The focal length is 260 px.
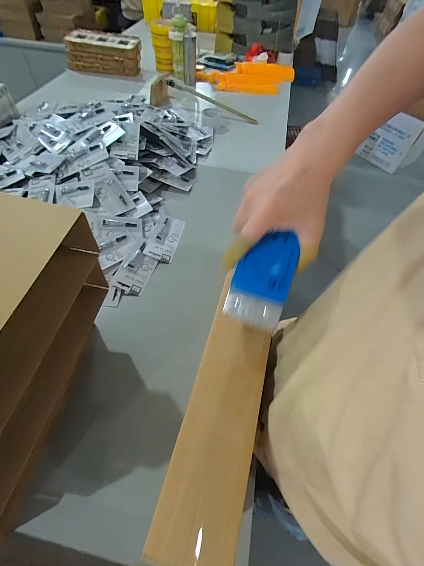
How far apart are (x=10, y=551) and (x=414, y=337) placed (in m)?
0.591

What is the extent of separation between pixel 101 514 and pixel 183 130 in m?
1.118

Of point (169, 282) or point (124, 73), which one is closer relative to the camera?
point (169, 282)

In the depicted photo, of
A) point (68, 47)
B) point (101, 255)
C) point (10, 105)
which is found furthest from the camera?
point (68, 47)

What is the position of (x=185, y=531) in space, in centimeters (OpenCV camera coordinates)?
(-2.5, 23.6, 24.3)

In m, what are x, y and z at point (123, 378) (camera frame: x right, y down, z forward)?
(-0.179, 0.191, 0.515)

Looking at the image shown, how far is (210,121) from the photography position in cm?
106.0

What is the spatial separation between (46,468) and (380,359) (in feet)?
1.733

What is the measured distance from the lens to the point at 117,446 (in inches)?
17.84

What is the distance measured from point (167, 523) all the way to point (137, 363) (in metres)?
0.320

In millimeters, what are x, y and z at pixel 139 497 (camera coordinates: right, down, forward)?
(-118, 348, 414)

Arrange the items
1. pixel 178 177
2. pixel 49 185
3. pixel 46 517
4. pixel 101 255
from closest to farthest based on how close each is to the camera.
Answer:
pixel 46 517, pixel 101 255, pixel 49 185, pixel 178 177

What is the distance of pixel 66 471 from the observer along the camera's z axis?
428mm

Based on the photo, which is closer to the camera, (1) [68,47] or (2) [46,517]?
(2) [46,517]

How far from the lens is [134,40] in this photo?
4.291 feet

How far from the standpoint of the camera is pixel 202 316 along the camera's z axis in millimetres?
630

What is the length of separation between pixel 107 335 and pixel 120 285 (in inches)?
4.88

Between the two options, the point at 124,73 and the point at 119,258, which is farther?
the point at 124,73

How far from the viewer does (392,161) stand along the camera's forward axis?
2161 millimetres

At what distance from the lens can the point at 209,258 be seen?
71.3cm

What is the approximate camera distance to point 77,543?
384 millimetres

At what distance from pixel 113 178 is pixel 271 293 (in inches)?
24.62

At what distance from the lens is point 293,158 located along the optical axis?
0.846ft
